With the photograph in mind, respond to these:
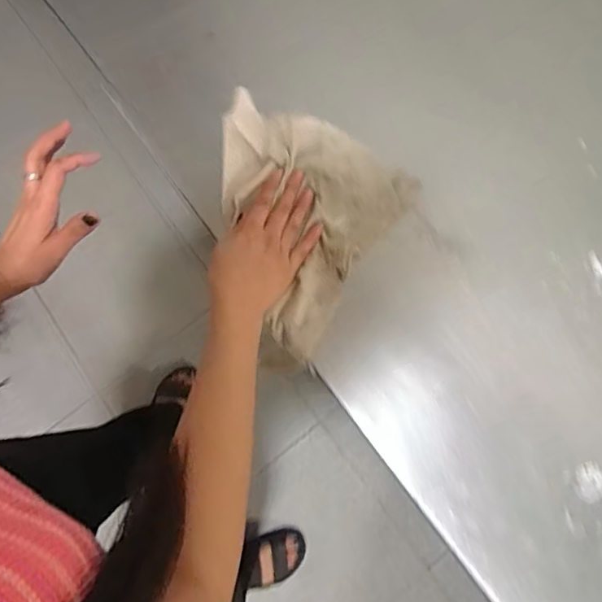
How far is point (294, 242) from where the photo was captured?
50.3 centimetres

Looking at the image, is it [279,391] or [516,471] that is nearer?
[516,471]

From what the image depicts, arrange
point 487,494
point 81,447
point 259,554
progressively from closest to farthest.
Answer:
1. point 487,494
2. point 81,447
3. point 259,554

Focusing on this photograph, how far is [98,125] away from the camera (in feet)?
3.882

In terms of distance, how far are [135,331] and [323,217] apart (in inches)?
37.60

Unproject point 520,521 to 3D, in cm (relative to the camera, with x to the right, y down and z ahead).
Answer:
(19.7, 19.4, 48.1)

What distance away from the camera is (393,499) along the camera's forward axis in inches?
50.25

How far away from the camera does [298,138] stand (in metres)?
0.523

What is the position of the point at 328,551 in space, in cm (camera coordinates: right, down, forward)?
(6.3, 58.3, 127.9)

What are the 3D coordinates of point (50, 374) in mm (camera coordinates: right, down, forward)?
(-634, 176, 1298)

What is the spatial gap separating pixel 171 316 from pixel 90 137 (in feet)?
1.614

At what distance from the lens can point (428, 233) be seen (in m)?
0.519

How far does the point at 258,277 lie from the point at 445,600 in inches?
42.59

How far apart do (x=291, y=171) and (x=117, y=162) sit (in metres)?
0.852

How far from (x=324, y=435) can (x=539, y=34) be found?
0.991 meters

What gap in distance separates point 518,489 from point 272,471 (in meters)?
0.860

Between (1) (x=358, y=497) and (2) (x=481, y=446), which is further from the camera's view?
(1) (x=358, y=497)

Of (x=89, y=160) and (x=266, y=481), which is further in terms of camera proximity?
(x=266, y=481)

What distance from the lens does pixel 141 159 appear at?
3.974 feet

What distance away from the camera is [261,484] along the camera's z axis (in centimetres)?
126.3

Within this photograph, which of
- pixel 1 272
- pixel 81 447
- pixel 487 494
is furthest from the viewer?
pixel 81 447

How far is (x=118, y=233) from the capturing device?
1.299m

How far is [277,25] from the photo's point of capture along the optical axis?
0.586 meters
